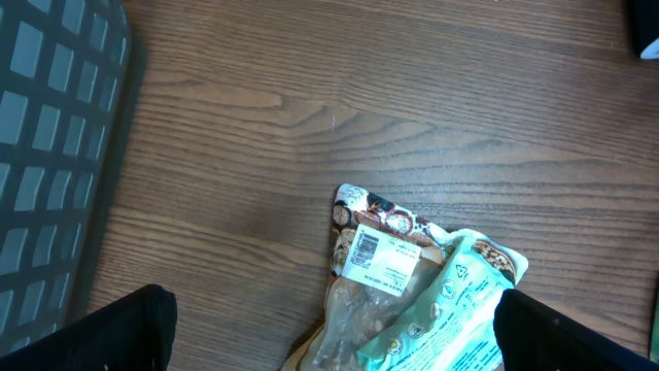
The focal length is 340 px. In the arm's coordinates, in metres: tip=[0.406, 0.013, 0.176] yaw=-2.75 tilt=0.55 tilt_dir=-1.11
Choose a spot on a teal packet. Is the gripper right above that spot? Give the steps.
Teal packet: pixel (438, 338)
Going straight down, the gripper lands at: (338, 251)
Error right in the picture ≈ 0.067 m
Error up in the picture ≈ -0.055 m
Picture right, in the arm's axes = (cos(yaw), sin(yaw)) = (cos(-2.75), sin(-2.75)) = (-0.924, -0.382)
Picture up, in the arm's axes = (-sin(yaw), cos(yaw)) = (0.382, -0.924)
Move = error right × picture right + error up × picture up = 0.067 × (-0.924, -0.382) + (-0.055) × (0.382, -0.924) = (-0.083, 0.025) m
Goal = tip + move = (0.406, 0.013) + (-0.083, 0.025) = (0.323, 0.038) m
Distance to move = √((-0.083)² + 0.025²) = 0.087 m
Lined up (within 0.02 m)? 0.087 ≥ 0.02, so no
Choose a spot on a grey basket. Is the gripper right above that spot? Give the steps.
Grey basket: pixel (65, 36)
Going straight down, the gripper lands at: (338, 251)
Error right in the picture ≈ -0.156 m
Error up in the picture ≈ 0.126 m
Picture right, in the arm's axes = (cos(yaw), sin(yaw)) = (cos(-2.75), sin(-2.75)) = (-0.924, -0.382)
Picture up, in the arm's axes = (-sin(yaw), cos(yaw)) = (0.382, -0.924)
Move = error right × picture right + error up × picture up = -0.156 × (-0.924, -0.382) + 0.126 × (0.382, -0.924) = (0.192, -0.057) m
Goal = tip + move = (0.406, 0.013) + (0.192, -0.057) = (0.598, -0.044) m
Distance to move = √(0.192² + (-0.057)²) = 0.200 m
Lined up (within 0.02 m)? 0.200 ≥ 0.02, so no
